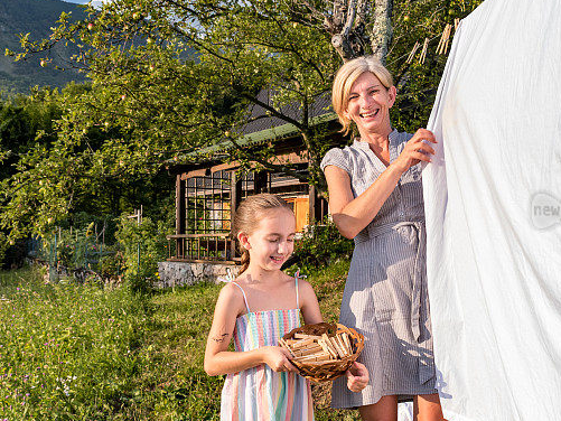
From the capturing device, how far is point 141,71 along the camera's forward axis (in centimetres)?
681

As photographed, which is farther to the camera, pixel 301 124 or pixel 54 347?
pixel 301 124

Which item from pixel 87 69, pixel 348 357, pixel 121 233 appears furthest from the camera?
pixel 121 233

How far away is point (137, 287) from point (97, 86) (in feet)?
15.1

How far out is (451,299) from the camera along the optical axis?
178 centimetres

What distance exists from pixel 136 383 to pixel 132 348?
52.6 inches

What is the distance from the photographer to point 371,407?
76.8 inches

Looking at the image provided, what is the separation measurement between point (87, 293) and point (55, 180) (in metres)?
2.34

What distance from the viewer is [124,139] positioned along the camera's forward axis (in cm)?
847

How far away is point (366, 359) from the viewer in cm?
195

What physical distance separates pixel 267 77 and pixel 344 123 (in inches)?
210

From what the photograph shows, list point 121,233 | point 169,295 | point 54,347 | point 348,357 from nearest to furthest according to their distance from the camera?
point 348,357, point 54,347, point 169,295, point 121,233

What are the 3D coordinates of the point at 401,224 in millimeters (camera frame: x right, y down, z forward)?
(455, 53, 2021)

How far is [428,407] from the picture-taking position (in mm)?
1925

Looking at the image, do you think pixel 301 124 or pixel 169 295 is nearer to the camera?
pixel 301 124

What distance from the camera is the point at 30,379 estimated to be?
448 centimetres

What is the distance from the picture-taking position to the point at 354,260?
211 centimetres

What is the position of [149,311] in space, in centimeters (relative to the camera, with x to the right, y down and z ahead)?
(-202, 158, 873)

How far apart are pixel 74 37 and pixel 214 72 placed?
1.69m

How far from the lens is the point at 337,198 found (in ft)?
6.70

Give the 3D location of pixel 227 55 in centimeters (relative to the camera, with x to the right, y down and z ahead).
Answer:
(-70, -208, 744)

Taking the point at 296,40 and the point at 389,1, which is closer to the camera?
the point at 389,1

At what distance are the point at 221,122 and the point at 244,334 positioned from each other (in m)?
5.48
